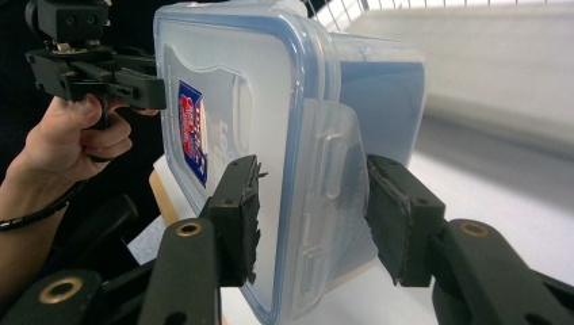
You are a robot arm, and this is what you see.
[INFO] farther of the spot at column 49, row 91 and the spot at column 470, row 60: spot at column 470, row 60
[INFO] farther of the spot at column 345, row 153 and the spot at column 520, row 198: spot at column 520, row 198
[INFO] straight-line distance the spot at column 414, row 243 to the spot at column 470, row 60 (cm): 27.8
